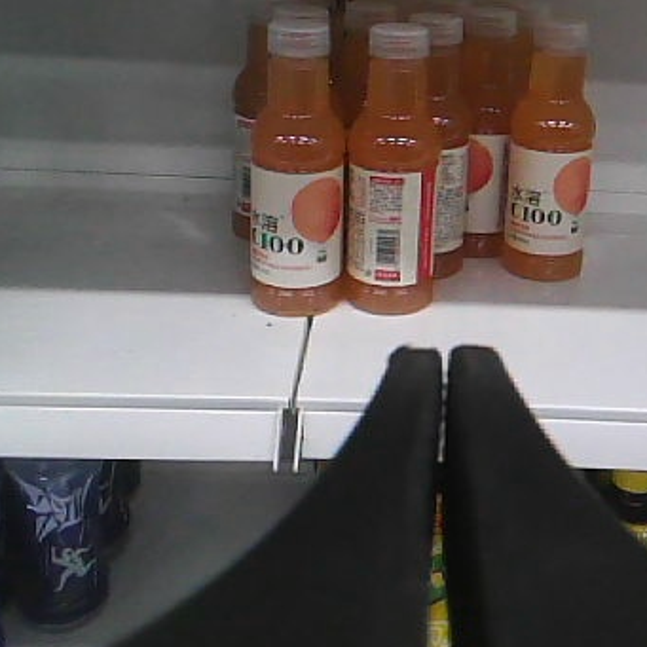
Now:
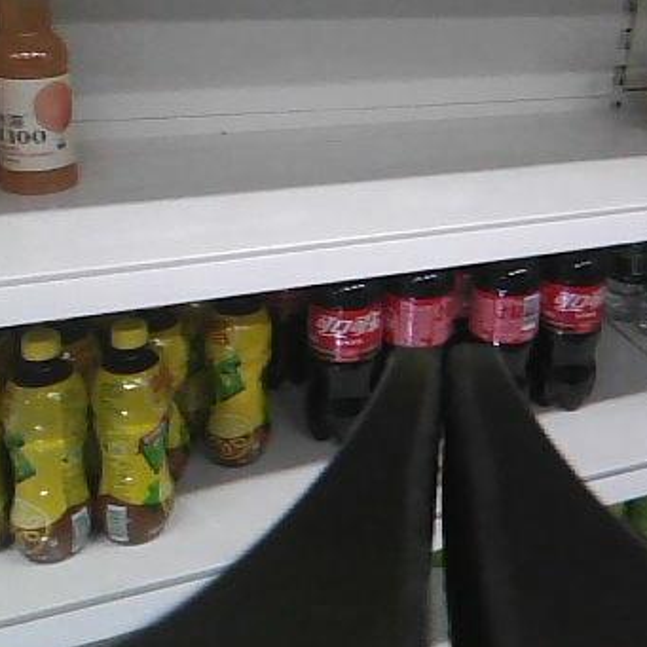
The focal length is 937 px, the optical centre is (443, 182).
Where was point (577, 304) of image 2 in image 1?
out of view
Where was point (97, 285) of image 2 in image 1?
[632, 428]
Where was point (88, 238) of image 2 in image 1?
[609, 354]
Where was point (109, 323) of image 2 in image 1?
hidden
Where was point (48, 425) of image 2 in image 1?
hidden
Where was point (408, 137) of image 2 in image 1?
out of view
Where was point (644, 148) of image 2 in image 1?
out of view
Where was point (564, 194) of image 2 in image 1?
out of view
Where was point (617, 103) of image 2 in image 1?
out of view
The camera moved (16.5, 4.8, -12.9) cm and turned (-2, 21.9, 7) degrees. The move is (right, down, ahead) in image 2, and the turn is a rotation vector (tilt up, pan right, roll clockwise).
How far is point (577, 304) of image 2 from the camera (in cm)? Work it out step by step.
In image 1: out of view, so can't triangulate
Estimated depth ≈ 103.7 cm
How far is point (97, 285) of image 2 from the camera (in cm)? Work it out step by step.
In image 1: (632, 428)
Lens distortion: small
With the camera's turn undone = (632, 428) rotated by (2, -21.9, -7) degrees = (297, 389)
Shift in x = 297 − 97 = 200 px
Pixels from centre = 297 − 443 = -146 px
Depth = (focal length × move right − pixels from centre × move ahead) / shift = (937 × 16.5 − (-146) × (-12.9)) / 200 = (15460.5 − 1883.4) / 200 = 13577.1 / 200 = 67.9 cm
